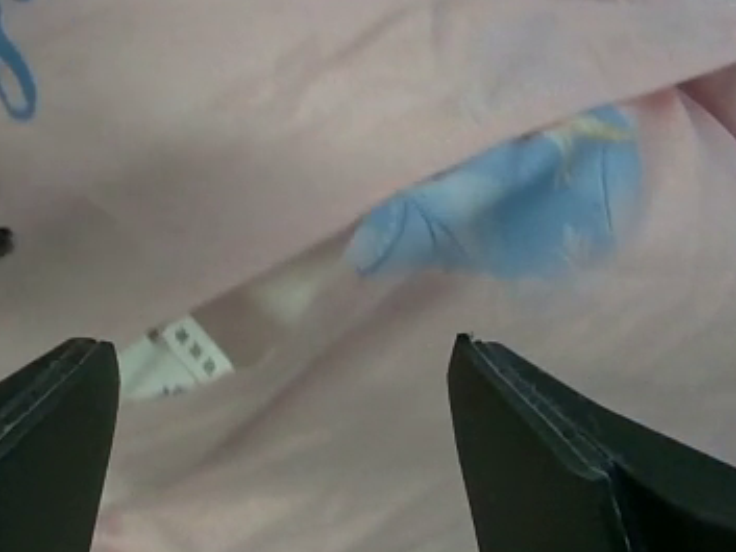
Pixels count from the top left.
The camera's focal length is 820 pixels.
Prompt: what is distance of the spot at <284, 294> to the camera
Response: 21.6 centimetres

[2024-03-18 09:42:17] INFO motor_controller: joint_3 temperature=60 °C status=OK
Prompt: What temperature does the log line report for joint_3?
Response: The log line reports a temperature of 60 °C for joint_3.

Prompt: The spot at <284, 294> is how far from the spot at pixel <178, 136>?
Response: 5.2 centimetres

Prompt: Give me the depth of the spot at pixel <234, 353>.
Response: 22.0 centimetres

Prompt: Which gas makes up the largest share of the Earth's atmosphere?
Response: Nitrogen

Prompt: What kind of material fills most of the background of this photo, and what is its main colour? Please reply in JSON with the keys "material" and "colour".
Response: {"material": "fabric", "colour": "pale pink"}

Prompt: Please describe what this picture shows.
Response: Two dark gripper fingers are positioned over pale pink fabric with a blue patch that has a touch of yellow, and a small white tag with dark markings is visible along a fold.

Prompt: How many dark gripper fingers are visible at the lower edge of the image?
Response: Two gripper fingers

